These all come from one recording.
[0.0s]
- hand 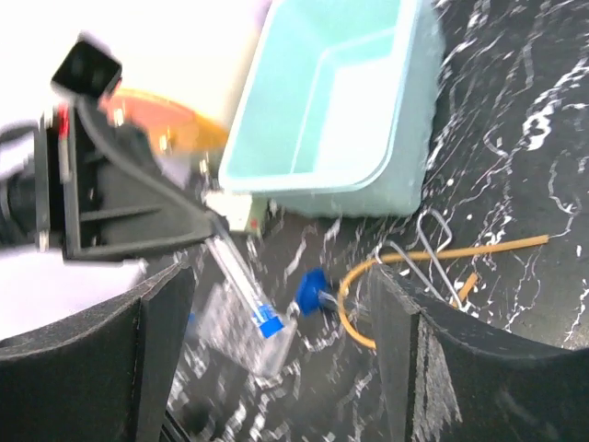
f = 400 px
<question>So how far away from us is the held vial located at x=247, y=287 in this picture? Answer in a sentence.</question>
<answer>The depth of the held vial located at x=247, y=287 is 0.228 meters.</answer>
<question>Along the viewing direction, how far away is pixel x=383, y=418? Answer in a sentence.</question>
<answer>In camera coordinates, pixel x=383, y=418 has a depth of 0.399 meters.</answer>
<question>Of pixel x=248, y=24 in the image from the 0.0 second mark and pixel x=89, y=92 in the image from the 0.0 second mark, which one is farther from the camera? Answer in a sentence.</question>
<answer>Of the pair pixel x=89, y=92 in the image from the 0.0 second mark and pixel x=248, y=24 in the image from the 0.0 second mark, the one farther out is pixel x=248, y=24 in the image from the 0.0 second mark.</answer>
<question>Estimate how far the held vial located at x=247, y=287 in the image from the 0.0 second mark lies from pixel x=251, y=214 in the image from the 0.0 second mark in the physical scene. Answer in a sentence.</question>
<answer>The 3D distance between pixel x=251, y=214 in the image from the 0.0 second mark and the held vial located at x=247, y=287 in the image from the 0.0 second mark comes to 0.369 meters.</answer>
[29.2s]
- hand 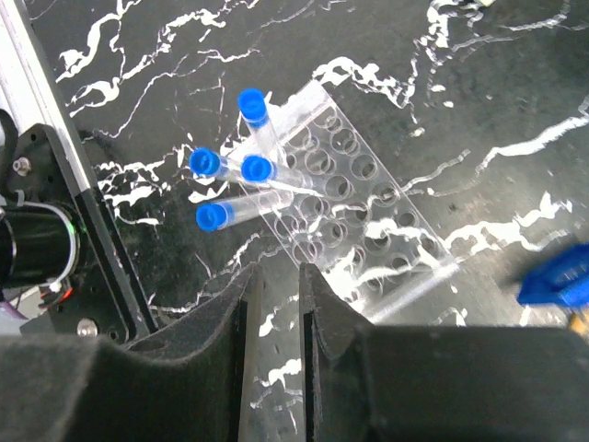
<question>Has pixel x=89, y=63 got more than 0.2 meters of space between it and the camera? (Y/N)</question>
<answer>Y</answer>
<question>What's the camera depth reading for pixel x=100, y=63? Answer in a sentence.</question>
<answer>The distance from the camera to pixel x=100, y=63 is 0.321 meters.</answer>
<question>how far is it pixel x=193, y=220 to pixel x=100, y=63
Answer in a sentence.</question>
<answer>From pixel x=193, y=220 to pixel x=100, y=63 it is 0.152 meters.</answer>
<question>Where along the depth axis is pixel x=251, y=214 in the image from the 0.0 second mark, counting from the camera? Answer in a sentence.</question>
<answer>Pixel x=251, y=214 in the image from the 0.0 second mark sits 0.593 meters from the camera.</answer>
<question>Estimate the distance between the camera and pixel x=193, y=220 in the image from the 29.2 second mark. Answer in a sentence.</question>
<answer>The depth at pixel x=193, y=220 in the image from the 29.2 second mark is 0.295 meters.</answer>
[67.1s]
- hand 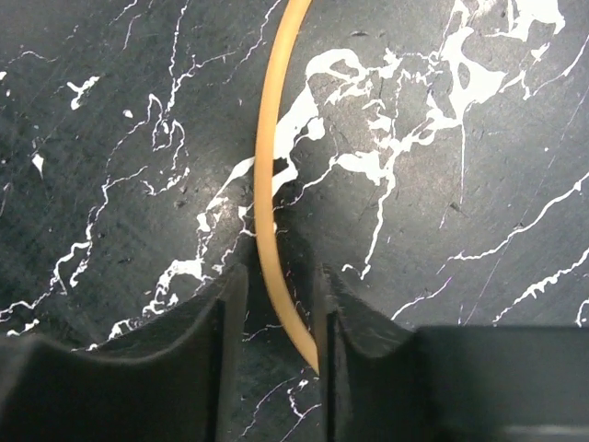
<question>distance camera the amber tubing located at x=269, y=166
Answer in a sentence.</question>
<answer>The z-distance from the camera to the amber tubing located at x=269, y=166 is 0.157 meters.</answer>
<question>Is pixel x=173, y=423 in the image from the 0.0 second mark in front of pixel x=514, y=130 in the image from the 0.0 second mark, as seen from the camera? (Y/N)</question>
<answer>N</answer>
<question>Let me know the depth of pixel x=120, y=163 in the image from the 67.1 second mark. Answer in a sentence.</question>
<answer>The photo places pixel x=120, y=163 in the image from the 67.1 second mark at a depth of 0.161 meters.</answer>
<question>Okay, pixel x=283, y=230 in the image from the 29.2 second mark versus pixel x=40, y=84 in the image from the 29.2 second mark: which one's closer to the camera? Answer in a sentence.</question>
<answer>Comparing pixel x=283, y=230 in the image from the 29.2 second mark with pixel x=40, y=84 in the image from the 29.2 second mark, the nearer to the camera is pixel x=283, y=230 in the image from the 29.2 second mark.</answer>
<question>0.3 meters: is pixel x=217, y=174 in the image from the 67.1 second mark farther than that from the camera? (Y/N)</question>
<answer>N</answer>
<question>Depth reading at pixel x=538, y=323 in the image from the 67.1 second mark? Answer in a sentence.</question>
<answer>As far as I can tell, pixel x=538, y=323 in the image from the 67.1 second mark is 0.171 meters from the camera.</answer>
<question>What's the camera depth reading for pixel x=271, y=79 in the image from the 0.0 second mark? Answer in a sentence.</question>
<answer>Pixel x=271, y=79 in the image from the 0.0 second mark is at a depth of 0.518 meters.</answer>
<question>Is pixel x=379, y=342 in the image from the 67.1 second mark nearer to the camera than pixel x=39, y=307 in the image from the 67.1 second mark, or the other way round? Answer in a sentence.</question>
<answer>Looking at pixel x=39, y=307 in the image from the 67.1 second mark and pixel x=379, y=342 in the image from the 67.1 second mark, what sits nearer the lens is pixel x=379, y=342 in the image from the 67.1 second mark.</answer>
